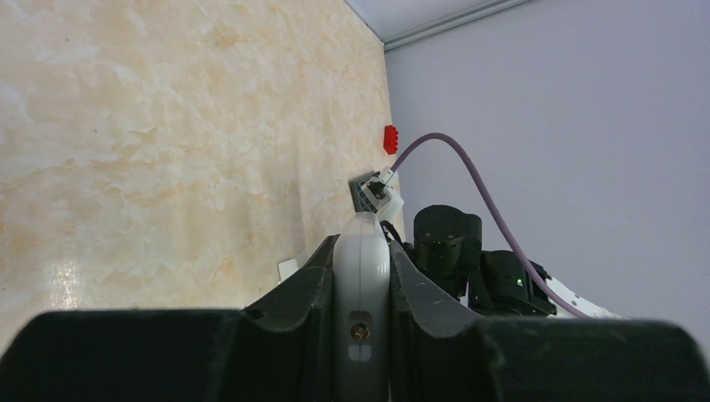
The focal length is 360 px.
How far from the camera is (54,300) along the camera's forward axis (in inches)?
9.95

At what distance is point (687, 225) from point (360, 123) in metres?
0.667

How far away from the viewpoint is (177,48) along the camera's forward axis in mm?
376

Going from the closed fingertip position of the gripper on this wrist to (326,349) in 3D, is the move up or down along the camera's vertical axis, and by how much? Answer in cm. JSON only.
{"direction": "down", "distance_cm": 1.9}

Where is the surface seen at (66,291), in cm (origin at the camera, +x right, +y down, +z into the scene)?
(-21.4, 6.6, 26.0)

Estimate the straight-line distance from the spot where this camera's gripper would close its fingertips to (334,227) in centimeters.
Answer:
45.4

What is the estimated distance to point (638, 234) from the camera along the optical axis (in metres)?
0.724

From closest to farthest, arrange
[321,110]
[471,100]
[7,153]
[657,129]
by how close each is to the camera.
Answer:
[7,153] < [321,110] < [657,129] < [471,100]

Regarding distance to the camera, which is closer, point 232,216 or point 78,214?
point 78,214

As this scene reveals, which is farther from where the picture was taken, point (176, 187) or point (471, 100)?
point (471, 100)

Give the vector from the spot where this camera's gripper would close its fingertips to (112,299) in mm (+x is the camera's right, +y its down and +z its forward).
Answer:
(-199, 59, 137)

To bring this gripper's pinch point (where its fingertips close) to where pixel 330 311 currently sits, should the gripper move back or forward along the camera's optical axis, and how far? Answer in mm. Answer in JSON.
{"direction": "back", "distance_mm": 48}

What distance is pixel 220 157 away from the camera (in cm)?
40.6

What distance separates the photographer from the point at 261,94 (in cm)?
48.5

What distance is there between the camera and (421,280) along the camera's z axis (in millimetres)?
102

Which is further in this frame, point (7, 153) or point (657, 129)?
point (657, 129)

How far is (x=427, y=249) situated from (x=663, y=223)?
63.1 centimetres

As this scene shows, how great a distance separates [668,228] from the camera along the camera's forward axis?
701 millimetres

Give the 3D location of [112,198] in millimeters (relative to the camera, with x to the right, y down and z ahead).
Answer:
(-206, -3, 297)

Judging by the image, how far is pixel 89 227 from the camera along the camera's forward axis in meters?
0.278

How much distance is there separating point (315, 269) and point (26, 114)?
0.917 ft

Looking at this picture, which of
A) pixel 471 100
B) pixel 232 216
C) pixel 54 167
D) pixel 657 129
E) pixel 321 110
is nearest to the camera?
pixel 54 167

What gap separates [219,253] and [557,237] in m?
0.710

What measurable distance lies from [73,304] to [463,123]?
0.837m

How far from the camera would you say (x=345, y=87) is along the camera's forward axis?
2.347ft

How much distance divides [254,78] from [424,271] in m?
0.328

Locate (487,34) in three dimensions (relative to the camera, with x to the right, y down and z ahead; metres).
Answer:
(0.314, -0.411, 0.889)
